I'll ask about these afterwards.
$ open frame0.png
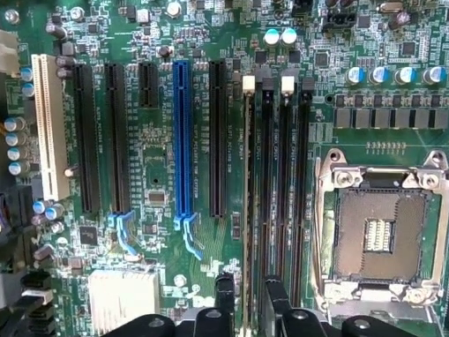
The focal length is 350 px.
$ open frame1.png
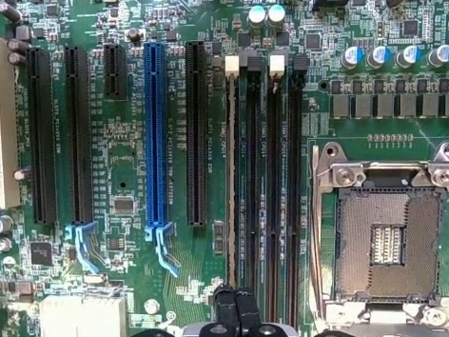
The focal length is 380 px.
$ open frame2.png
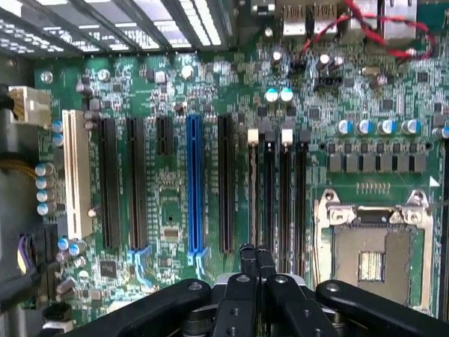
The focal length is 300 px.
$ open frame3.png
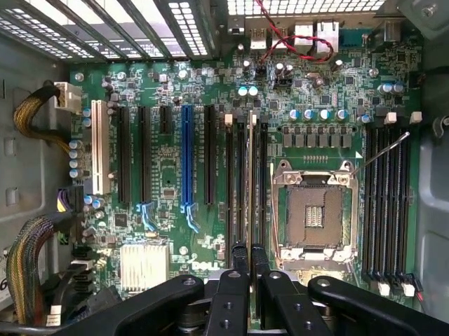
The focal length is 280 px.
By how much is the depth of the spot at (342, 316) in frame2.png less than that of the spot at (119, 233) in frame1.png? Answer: 10.1cm.
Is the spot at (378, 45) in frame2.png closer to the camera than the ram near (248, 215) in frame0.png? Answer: Yep.
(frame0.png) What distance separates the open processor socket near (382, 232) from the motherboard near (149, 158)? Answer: 14.7cm.
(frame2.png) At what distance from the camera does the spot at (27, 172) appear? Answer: 20.6cm.
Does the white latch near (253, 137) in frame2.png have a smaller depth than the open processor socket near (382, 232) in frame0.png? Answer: Yep.
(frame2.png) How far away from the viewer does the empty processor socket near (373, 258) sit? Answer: 19.1cm.
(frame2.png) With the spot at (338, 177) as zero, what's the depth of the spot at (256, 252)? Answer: -4.7cm.
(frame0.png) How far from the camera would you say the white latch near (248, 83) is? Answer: 18.4cm.
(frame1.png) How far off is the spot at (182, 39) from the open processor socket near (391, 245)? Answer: 14.7cm.
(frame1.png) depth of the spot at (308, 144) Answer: 19.1cm.
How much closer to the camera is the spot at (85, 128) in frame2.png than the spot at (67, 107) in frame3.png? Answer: 4.7cm.
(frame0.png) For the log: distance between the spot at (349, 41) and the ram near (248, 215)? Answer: 11.3cm.
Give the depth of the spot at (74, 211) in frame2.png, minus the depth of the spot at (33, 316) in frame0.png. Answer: -3.5cm.
